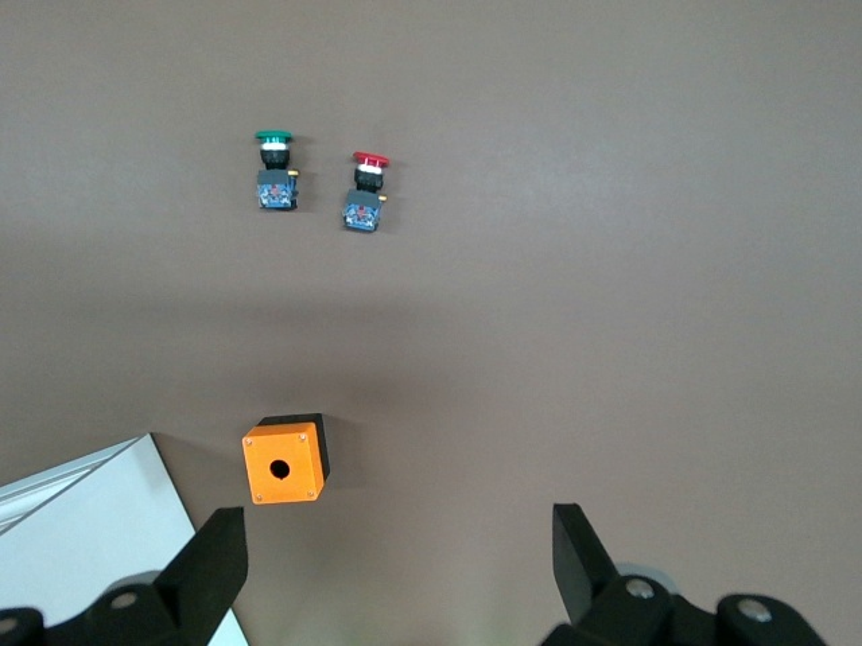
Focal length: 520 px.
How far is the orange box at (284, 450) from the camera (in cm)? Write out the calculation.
True size: about 9.5 cm
Edge pixels: (280, 417), (292, 501)
Size in pixels = sqrt((292 - 280)^2 + (501 - 417)^2) = 85 px
Distance = focal length * true size / size in pixels = 520 * 9.5 / 85 = 58.1 cm
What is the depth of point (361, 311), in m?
0.588
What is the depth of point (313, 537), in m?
0.643
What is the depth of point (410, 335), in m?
0.591
